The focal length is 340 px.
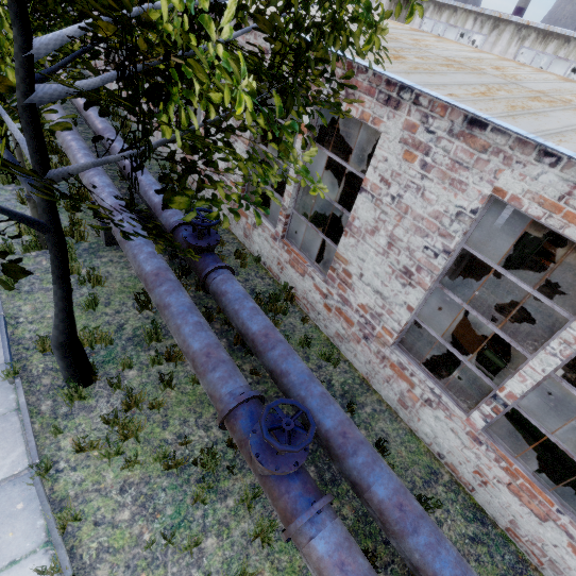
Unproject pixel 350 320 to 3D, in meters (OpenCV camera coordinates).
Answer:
(1.32, 0.70, 7.07)

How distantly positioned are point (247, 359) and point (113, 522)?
323cm

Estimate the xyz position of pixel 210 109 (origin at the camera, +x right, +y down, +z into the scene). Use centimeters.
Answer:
(-56, -131, 261)

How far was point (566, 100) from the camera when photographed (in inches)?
228

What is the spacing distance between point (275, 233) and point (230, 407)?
4.97 m

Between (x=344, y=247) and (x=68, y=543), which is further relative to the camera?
(x=344, y=247)

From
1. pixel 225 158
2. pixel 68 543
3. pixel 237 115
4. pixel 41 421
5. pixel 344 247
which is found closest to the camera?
pixel 237 115

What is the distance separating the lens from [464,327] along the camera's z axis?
7750 millimetres

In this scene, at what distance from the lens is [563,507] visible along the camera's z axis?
4580mm

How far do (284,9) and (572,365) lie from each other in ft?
35.9

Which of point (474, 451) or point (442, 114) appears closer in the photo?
point (442, 114)

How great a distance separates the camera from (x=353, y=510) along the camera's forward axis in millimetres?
5047

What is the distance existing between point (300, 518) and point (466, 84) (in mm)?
6571

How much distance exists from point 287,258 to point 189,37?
6.07 meters

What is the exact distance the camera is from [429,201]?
5.11 metres

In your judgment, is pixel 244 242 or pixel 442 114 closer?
pixel 442 114

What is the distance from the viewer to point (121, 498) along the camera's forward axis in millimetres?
4567

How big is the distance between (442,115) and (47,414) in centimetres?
718

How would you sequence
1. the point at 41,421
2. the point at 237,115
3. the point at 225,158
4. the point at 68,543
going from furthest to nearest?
the point at 41,421 > the point at 68,543 > the point at 225,158 > the point at 237,115

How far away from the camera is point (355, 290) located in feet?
22.2

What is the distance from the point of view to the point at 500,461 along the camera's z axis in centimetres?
508

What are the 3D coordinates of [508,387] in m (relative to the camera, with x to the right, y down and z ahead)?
(3.21, 1.45, 4.74)

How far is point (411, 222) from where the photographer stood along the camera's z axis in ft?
17.8
